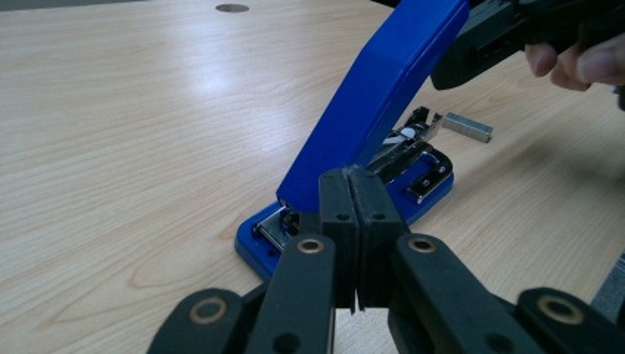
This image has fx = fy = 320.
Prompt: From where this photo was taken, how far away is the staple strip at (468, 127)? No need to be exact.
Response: Approximately 10 in

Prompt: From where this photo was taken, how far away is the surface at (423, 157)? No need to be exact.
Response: Approximately 8 in

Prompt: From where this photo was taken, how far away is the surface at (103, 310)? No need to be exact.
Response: Approximately 5 in

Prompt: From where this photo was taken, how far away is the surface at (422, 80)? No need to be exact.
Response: Approximately 5 in

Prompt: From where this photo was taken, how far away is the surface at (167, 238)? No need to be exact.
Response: Approximately 6 in

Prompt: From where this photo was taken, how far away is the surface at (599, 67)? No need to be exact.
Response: Approximately 6 in

